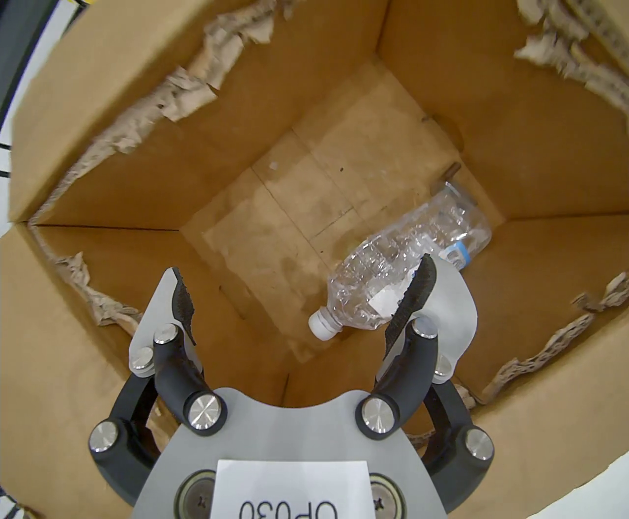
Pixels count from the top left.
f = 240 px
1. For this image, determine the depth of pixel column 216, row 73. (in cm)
12.9 cm
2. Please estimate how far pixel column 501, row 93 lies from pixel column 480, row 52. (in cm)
2.9 cm
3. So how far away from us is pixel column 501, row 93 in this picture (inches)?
5.4 in
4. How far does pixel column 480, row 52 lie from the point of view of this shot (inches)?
5.1 in
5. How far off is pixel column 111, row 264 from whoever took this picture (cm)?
17.1 cm
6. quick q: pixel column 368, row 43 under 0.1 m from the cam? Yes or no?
no
